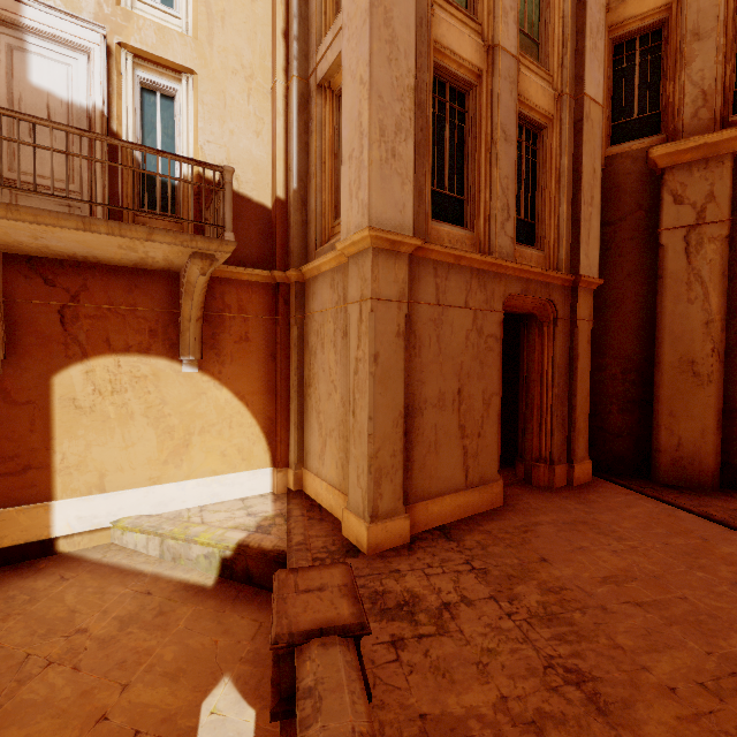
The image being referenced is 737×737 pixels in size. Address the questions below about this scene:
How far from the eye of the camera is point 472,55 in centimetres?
657

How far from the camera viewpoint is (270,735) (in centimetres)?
372

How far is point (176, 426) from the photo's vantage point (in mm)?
6949

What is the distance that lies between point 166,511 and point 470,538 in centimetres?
547

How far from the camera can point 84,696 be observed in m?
4.04

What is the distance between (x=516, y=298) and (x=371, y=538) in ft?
17.2

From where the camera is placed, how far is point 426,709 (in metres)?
2.96

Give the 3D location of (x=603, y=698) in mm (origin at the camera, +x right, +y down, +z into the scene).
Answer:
(1967, 2756, 3078)

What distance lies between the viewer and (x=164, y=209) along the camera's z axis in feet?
23.5

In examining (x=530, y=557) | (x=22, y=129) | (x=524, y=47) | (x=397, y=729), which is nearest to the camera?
(x=397, y=729)

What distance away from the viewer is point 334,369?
21.7 ft

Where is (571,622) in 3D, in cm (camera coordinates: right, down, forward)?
(219, 273, 396)

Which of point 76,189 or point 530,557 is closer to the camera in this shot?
point 530,557

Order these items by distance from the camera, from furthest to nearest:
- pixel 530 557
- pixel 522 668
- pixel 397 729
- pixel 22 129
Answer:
pixel 22 129 → pixel 530 557 → pixel 522 668 → pixel 397 729

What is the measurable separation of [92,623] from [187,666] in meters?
1.60

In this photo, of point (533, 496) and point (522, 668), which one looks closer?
point (522, 668)

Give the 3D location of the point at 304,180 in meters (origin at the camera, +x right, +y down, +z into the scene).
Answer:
(-1.31, -3.87, 7.57)

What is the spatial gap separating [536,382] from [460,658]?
5.98 meters

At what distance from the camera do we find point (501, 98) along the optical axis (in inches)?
267

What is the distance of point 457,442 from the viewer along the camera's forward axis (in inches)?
254

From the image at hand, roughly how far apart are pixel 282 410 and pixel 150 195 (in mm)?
4881

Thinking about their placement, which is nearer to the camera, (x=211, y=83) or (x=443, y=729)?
(x=443, y=729)

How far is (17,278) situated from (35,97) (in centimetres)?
281
